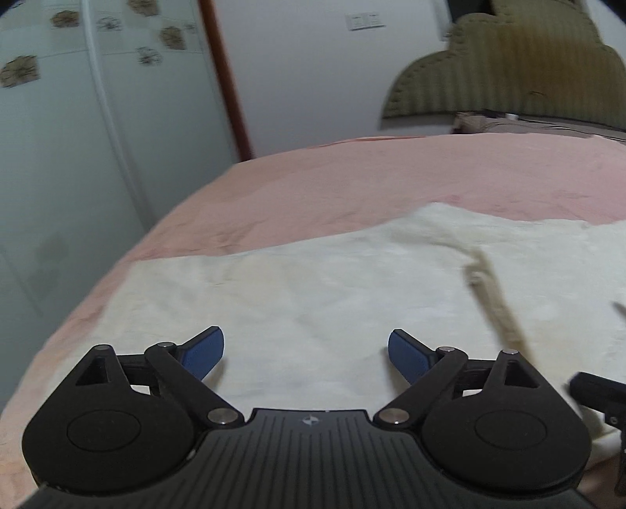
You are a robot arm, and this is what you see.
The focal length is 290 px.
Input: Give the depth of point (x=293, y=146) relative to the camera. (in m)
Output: Approx. 1.51 meters
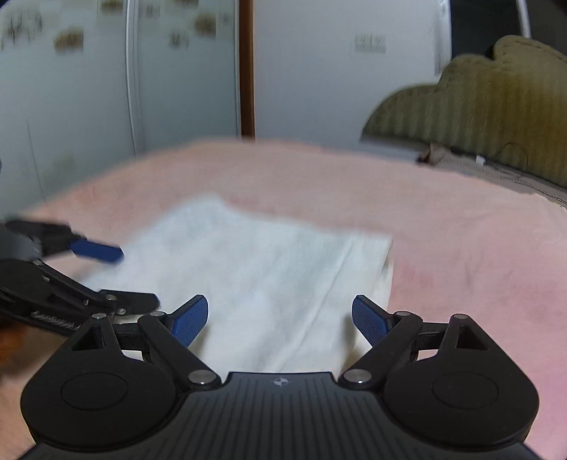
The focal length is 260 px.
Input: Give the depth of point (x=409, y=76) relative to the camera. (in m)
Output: Approx. 1.10 meters
